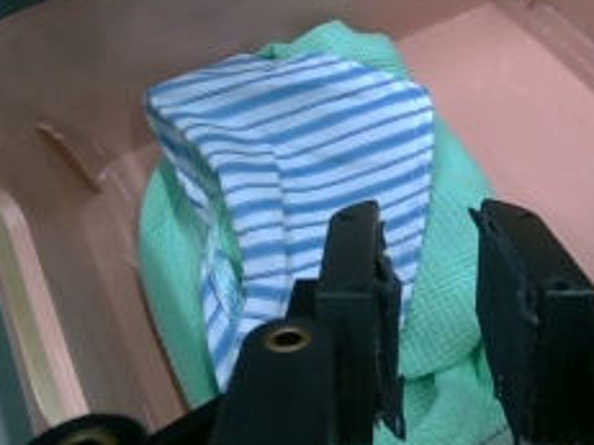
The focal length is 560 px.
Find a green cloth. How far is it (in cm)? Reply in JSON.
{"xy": [453, 407], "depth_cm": 16.2}
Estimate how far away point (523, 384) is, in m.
0.08
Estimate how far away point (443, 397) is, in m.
0.16
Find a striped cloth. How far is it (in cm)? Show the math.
Position in the image: (294, 137)
Endpoints: (206, 228), (430, 168)
Span in pixels = sqrt((430 - 206)^2 + (228 - 168)^2) = 232 px
Physical span: about 8.3 cm
Depth = focal length * physical span / span in pixels = 560 * 8.3 / 232 = 20.0 cm
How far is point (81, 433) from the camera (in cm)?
5.6
